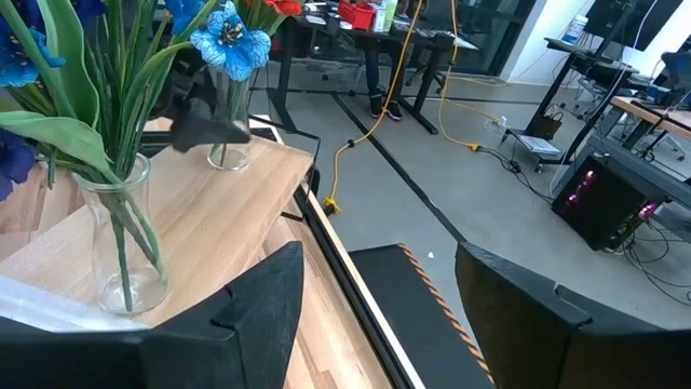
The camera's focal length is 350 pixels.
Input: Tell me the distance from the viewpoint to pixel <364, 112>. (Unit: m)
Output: 3.314 m
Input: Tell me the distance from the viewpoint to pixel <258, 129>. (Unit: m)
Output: 0.861 m
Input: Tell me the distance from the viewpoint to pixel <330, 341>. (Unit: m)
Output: 0.490 m
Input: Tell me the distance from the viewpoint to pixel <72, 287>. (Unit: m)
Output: 0.307 m
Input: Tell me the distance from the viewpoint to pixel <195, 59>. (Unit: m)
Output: 0.351 m
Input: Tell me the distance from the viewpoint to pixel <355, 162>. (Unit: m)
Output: 2.568 m
